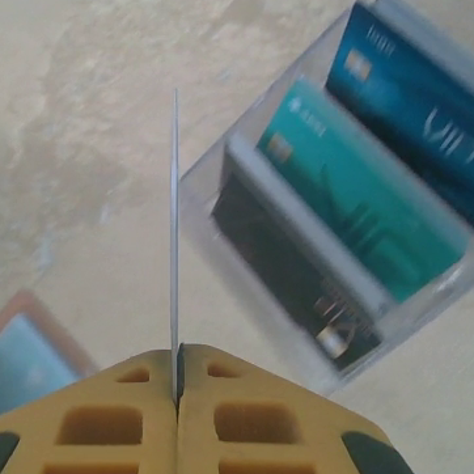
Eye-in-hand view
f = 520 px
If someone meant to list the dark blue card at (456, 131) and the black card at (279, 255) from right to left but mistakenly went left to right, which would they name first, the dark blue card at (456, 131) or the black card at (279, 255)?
the black card
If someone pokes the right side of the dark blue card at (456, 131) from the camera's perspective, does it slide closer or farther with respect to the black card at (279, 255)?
closer
